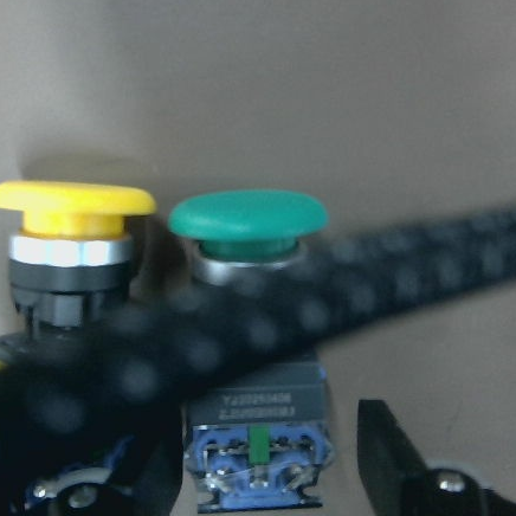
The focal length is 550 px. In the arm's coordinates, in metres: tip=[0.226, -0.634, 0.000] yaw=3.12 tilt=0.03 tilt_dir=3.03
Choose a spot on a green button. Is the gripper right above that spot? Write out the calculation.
Green button: at (238, 225)
Going straight down, the gripper lands at: (262, 430)
Offset right in the image ≈ -0.007 m
Offset up in the image ≈ 0.063 m
Image right, in the arm's axes = (cos(yaw), sin(yaw)) = (cos(3.12), sin(3.12)) = (-1.000, 0.022)
Image up, in the arm's axes = (-sin(yaw), cos(yaw)) = (-0.022, -1.000)
Move = offset right × image right + offset up × image up = -0.007 × (-1.000, 0.022) + 0.063 × (-0.022, -1.000) = (0.006, -0.063) m
Goal = tip + move = (0.226, -0.634) + (0.006, -0.063) = (0.232, -0.697) m
Length of the move = √(0.006² + (-0.063)²) = 0.063 m
Lined up (within 0.02 m)? 0.063 ≥ 0.02, so no
